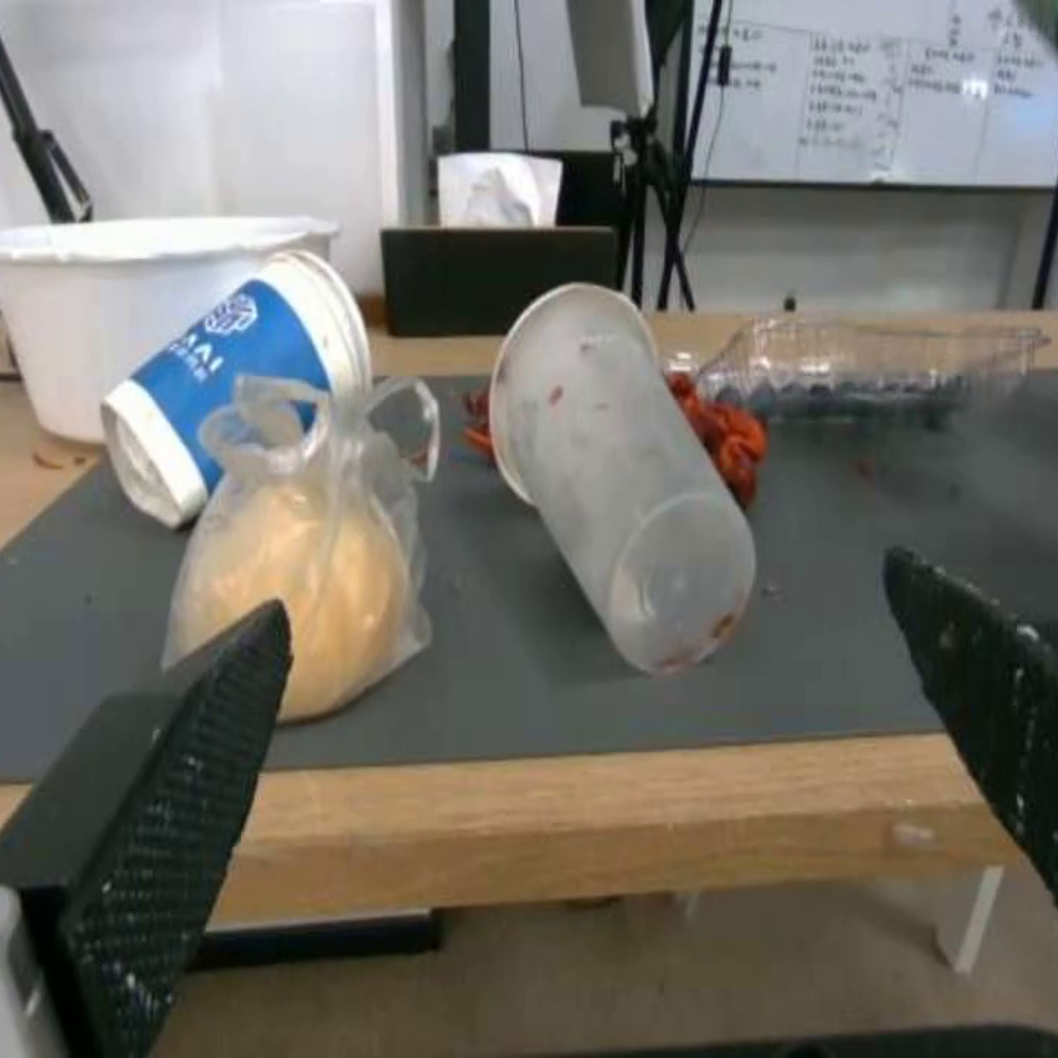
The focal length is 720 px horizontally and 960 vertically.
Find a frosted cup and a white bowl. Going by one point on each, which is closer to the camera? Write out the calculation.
Frosted cup: at (626, 473), depth ≈ 25.4 cm
White bowl: at (110, 307), depth ≈ 39.7 cm
Compare the depths: 25.4 < 39.7
Closer to the camera: frosted cup
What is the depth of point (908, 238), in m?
2.83
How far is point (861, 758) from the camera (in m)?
0.23
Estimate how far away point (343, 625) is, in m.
0.23
